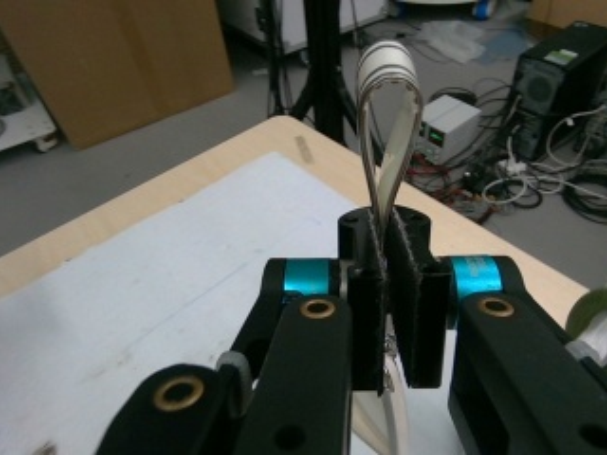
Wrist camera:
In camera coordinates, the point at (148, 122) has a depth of 1.8 m.
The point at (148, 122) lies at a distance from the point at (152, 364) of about 1.7 m.
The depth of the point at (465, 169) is 1.4 m.
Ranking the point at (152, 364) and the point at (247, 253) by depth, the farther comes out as the point at (247, 253).
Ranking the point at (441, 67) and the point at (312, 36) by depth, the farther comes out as the point at (441, 67).
